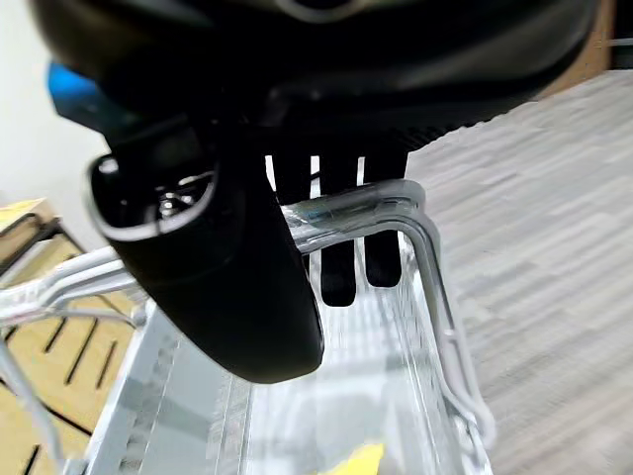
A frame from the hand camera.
At what distance from the camera does pixel (291, 362) appear (mm)? Around 76 millimetres.
For this image, is the camera closer to pixel (27, 235) or not, when compared with pixel (550, 362)? Nope
Can you tell me which is farther away, pixel (338, 210) or pixel (153, 123)? Farther: pixel (338, 210)
Which is closer to the camera if you compare pixel (501, 405) and pixel (222, 242)? Should be pixel (222, 242).
What's the straight distance from pixel (291, 362) over to pixel (338, 210) (mm)? About 49 millimetres.
Judging from the image, how far is pixel (27, 235) from pixel (501, 405) (mm)? Around 1329 millimetres.
